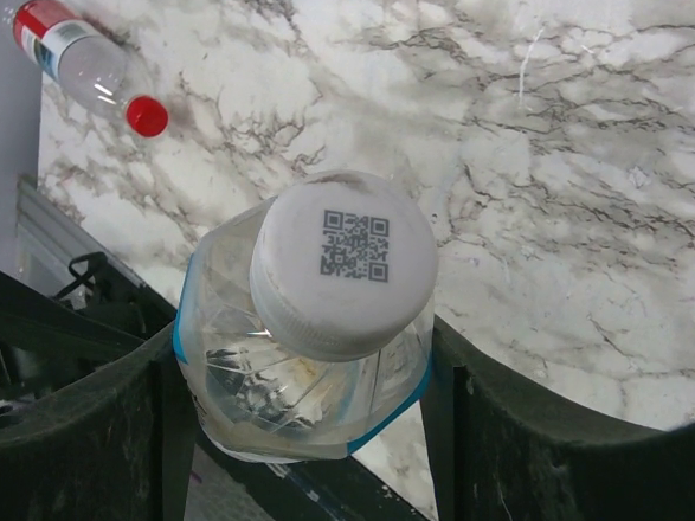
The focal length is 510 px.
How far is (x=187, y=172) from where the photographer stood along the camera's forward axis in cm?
46.4

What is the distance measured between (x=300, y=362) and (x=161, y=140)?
0.426 m

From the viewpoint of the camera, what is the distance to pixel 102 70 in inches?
17.35

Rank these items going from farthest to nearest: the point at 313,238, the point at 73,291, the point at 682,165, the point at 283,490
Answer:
the point at 73,291 > the point at 283,490 > the point at 682,165 > the point at 313,238

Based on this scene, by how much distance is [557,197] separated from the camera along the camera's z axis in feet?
0.934

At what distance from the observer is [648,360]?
27.4cm

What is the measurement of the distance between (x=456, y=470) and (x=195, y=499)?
1.803 ft

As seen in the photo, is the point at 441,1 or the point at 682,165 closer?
the point at 682,165

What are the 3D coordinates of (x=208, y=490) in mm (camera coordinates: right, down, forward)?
(-147, 244, 539)

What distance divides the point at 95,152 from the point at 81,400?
53.7 centimetres

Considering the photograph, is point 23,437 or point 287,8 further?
point 287,8

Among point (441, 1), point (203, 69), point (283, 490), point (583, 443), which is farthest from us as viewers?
point (283, 490)

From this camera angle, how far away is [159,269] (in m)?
0.519

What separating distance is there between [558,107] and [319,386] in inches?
9.10

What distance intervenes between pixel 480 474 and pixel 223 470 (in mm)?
497

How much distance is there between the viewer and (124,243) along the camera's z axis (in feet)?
1.795

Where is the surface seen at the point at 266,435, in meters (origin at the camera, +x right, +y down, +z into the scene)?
(-0.017, 0.038, 0.110)

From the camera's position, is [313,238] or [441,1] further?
[441,1]

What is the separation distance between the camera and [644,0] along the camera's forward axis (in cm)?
24.4

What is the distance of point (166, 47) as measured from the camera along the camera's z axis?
44.8 centimetres

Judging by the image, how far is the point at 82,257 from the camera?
59.1 centimetres

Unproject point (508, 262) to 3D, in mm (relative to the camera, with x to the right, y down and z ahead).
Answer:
(95, 1, 308)

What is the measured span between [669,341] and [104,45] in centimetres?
48.5
